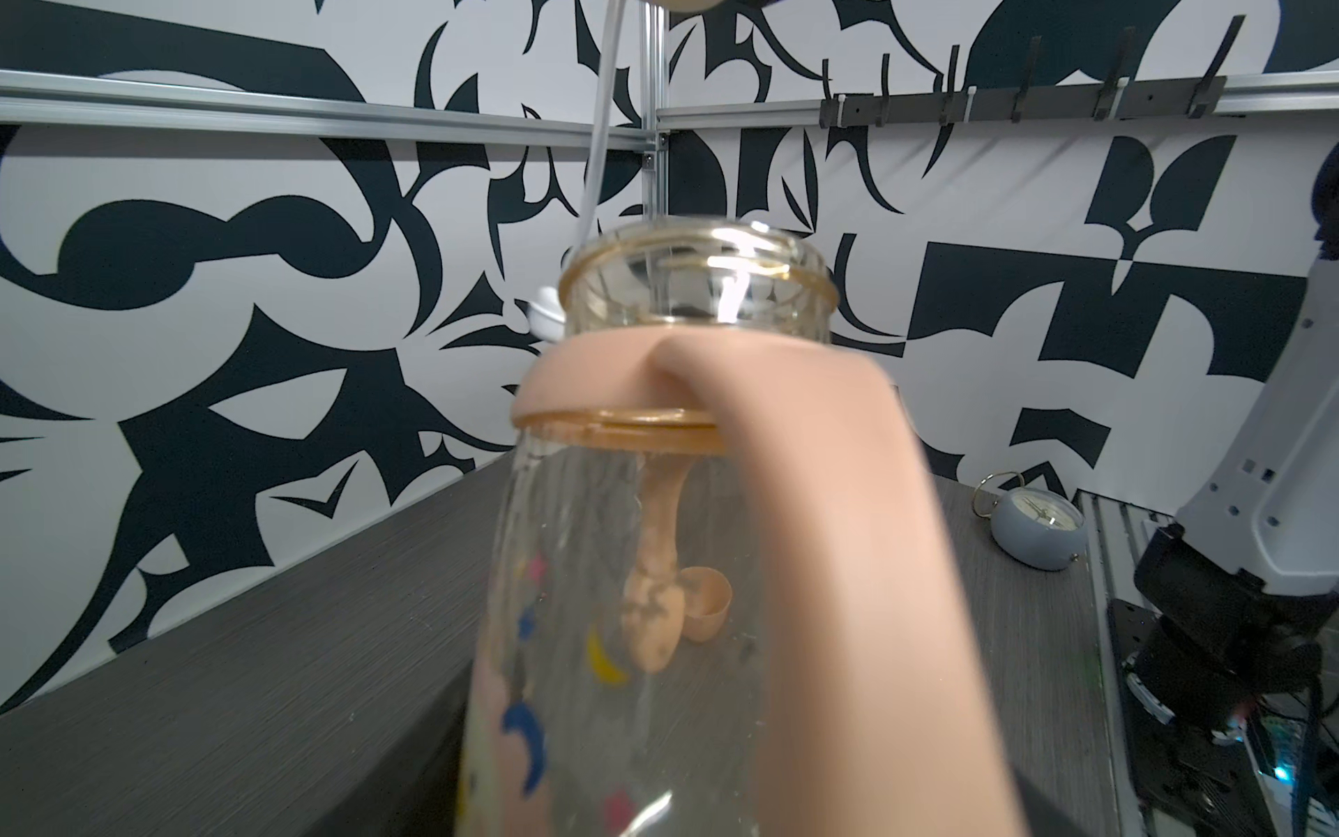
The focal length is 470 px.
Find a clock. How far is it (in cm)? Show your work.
Pixel: (1039, 527)
Endpoints: (1011, 556), (1046, 490)
Size in pixels = sqrt((1046 - 1011)^2 + (556 - 490)^2) = 75 px
Actual size ≈ 8.6 cm
Depth = focal length * actual size / size in pixels = 470 * 8.6 / 75 = 53.9 cm
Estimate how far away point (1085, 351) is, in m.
0.597
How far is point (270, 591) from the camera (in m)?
0.466
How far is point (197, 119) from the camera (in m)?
0.379
